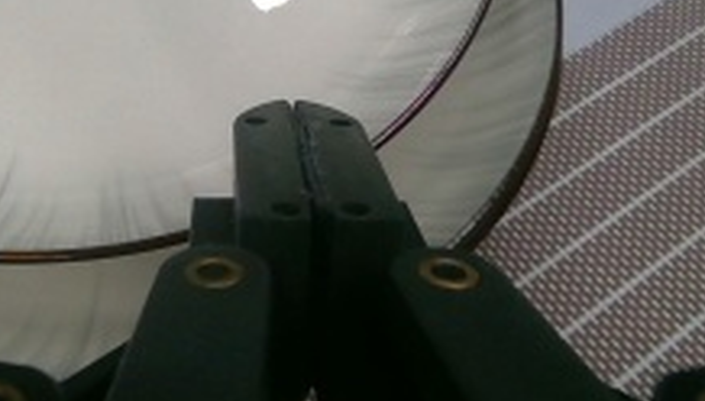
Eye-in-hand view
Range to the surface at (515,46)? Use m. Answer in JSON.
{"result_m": 0.143}
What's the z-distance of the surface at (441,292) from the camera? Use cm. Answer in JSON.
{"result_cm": 7.2}
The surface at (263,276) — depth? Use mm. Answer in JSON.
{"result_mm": 71}
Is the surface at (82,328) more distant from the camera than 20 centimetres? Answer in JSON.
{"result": false}
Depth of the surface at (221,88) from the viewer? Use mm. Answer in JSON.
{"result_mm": 146}
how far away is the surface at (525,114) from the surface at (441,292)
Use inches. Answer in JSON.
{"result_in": 2.9}
